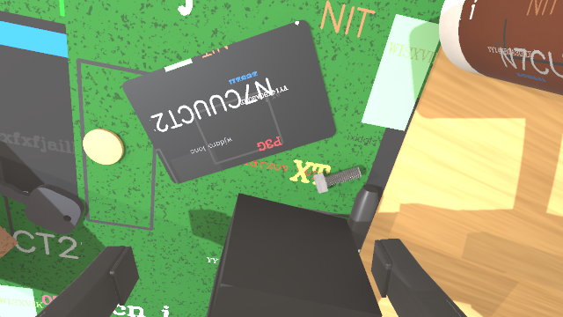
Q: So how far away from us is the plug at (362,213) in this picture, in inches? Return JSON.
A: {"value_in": 6.1}
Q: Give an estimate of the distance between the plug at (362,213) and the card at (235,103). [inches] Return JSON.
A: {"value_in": 3.3}
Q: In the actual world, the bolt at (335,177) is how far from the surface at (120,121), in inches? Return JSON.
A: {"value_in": 4.2}
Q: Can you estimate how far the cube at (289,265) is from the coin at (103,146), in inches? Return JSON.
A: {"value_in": 4.1}
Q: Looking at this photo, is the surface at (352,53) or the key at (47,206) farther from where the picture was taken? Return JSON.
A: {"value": "key at (47,206)"}
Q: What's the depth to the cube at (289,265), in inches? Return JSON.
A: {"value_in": 4.8}
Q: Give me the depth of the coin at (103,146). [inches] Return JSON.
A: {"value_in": 5.7}
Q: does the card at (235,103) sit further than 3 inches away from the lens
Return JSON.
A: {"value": true}
